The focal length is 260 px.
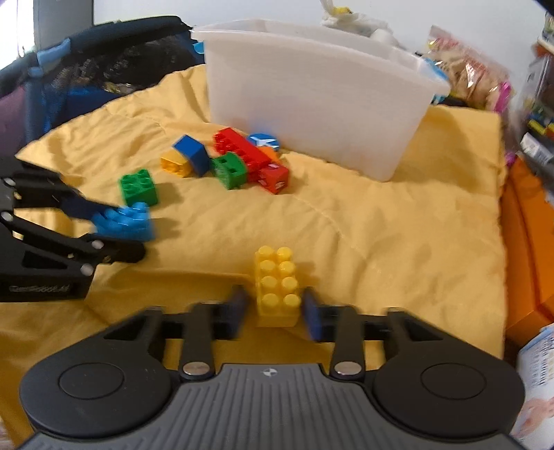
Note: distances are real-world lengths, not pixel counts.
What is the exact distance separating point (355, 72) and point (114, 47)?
543 millimetres

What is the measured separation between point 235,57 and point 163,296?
0.23 m

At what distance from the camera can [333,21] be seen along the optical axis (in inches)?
17.37

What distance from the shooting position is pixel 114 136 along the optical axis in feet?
0.86

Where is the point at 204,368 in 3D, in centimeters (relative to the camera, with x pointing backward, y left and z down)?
(-5.5, 1.7, 3.3)

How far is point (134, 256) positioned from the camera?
0.15 meters

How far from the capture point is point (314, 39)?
28.8cm

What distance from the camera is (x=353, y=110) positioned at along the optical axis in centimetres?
21.9

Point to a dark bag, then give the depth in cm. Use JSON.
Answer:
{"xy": [87, 73], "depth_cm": 73.6}

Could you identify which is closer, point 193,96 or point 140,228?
point 140,228

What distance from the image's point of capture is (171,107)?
31.9 cm

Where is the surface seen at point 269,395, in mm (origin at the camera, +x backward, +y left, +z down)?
(-47, 1, 34)

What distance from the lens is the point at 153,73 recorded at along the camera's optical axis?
82.3 cm

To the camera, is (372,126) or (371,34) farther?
(371,34)

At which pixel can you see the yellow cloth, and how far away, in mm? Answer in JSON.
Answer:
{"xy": [381, 225], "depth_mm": 209}

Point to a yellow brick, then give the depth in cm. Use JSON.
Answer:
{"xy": [277, 286], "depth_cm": 14.3}

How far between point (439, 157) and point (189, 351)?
37.8 centimetres

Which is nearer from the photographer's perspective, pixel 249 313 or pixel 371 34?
pixel 249 313

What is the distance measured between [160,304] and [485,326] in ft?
0.79

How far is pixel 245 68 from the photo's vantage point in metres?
0.22
